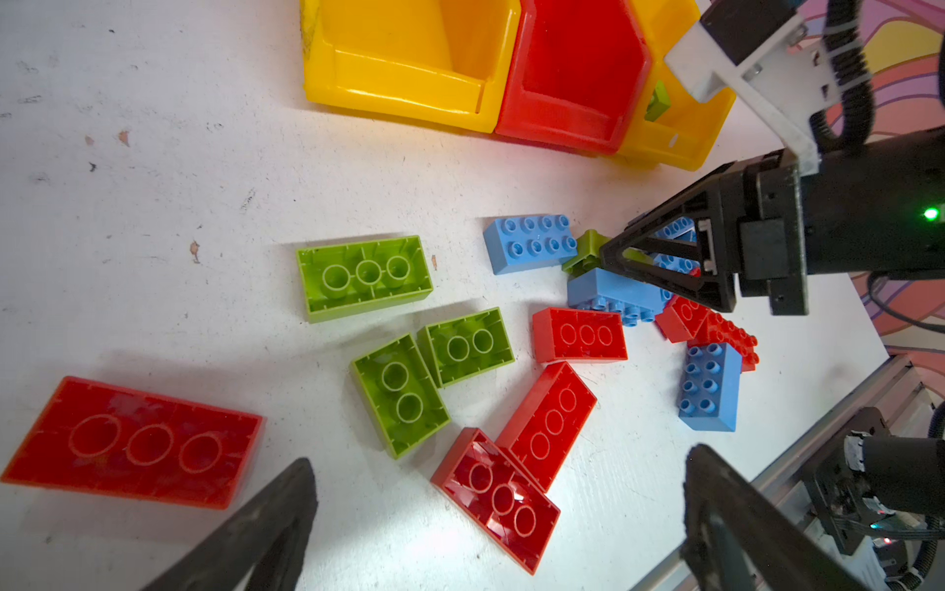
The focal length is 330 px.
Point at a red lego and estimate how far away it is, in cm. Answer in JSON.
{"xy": [119, 442], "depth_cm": 11.8}
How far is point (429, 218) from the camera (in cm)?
22.4
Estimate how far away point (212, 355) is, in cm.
15.3
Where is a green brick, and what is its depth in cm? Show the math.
Pixel: (359, 278)
Opposite edges: (303, 287), (426, 264)
Span in the image = sqrt((426 - 303)**2 + (287 - 264)**2) = 125 px
Real span ~ 6.3 cm
Distance from the camera = focal length * real span / span in the image = 330 * 6.3 / 125 = 16.6 cm
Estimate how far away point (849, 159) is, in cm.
15.3
